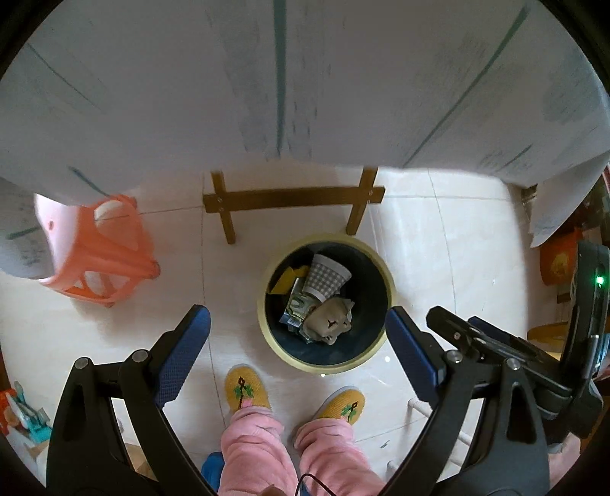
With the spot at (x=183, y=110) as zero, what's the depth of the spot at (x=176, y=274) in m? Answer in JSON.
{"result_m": 0.584}
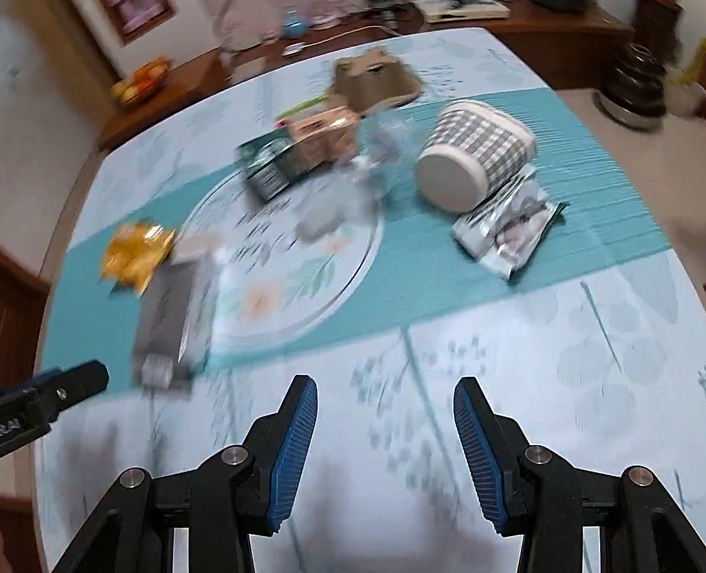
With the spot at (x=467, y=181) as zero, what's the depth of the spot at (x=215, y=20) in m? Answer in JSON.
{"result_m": 0.973}
